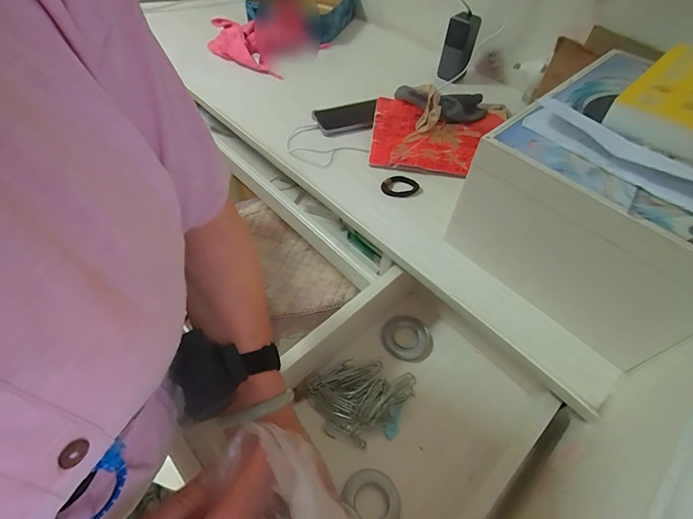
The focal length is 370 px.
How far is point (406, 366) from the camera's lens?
1.988 ft

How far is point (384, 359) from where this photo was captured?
2.013 feet

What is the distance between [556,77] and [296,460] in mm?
793

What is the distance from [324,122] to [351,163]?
0.128 metres

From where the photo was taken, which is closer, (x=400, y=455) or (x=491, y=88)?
(x=400, y=455)

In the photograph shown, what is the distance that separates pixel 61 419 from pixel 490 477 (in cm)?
52.9

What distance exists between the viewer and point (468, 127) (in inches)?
26.97

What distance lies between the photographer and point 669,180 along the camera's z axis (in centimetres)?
36.9

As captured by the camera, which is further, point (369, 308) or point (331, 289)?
point (331, 289)

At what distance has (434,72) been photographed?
89.2 cm

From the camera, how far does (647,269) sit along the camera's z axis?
1.195ft

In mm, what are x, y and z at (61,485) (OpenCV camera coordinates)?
(-124, 98, 159)

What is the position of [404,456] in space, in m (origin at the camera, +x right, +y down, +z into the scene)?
(0.083, 0.283, 0.526)

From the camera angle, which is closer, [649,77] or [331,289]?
[649,77]

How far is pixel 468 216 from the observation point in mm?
511

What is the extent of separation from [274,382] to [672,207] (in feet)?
1.378

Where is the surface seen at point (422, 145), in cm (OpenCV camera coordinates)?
(13.9, -20.9, 66.9)

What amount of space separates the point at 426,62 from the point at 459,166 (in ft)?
1.435

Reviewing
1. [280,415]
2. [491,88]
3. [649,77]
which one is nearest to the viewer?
[280,415]

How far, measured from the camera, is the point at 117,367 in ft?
0.569

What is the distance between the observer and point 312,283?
0.956 m

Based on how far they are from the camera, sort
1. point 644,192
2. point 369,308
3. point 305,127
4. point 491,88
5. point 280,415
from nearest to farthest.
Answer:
point 280,415
point 644,192
point 369,308
point 305,127
point 491,88

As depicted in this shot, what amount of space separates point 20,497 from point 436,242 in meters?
0.513
